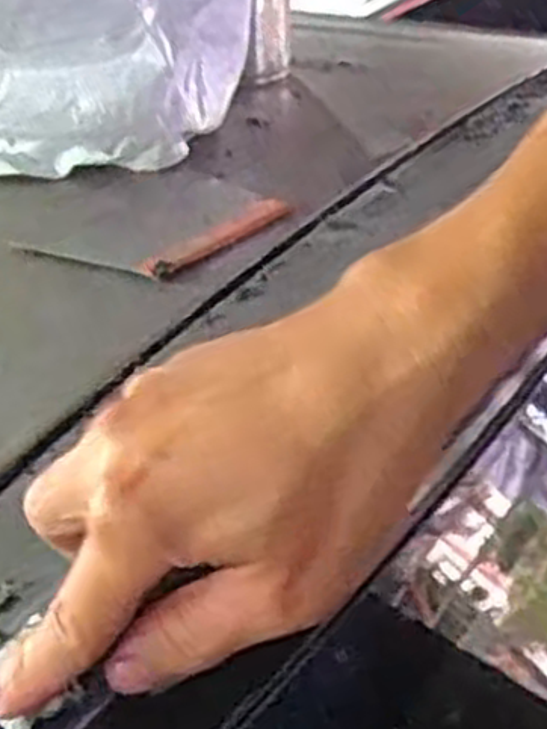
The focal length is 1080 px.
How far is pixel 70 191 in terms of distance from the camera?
26.12 inches

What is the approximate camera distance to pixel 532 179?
11.85 inches

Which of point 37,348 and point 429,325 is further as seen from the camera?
point 37,348

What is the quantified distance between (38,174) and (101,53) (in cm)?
9.1

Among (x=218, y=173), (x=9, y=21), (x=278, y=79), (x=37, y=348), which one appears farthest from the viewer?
(x=278, y=79)

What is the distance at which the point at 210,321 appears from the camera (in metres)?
0.528

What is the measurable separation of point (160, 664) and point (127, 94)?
1.411 feet

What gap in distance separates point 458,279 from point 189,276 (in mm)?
299

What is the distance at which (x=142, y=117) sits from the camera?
66.2 cm

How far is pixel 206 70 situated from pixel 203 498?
0.484m

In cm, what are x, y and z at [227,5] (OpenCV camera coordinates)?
(-3.1, -24.3, 70.7)

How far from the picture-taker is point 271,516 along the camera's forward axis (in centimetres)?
27.2

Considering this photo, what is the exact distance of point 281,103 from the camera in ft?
2.758

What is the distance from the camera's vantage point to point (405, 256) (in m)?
0.297

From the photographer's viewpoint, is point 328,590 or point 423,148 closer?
point 328,590

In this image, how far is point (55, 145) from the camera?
667mm

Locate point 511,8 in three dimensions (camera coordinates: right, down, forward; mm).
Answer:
(529, -788, 2350)

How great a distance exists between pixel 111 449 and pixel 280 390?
0.158 feet

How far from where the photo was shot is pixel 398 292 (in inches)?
11.26

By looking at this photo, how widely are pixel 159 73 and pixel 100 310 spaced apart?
19.6cm

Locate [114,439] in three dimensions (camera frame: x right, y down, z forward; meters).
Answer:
(-0.042, 0.020, 0.289)

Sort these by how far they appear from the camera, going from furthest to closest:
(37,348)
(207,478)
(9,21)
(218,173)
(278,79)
(278,79) > (218,173) > (9,21) > (37,348) > (207,478)

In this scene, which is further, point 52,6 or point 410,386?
point 52,6
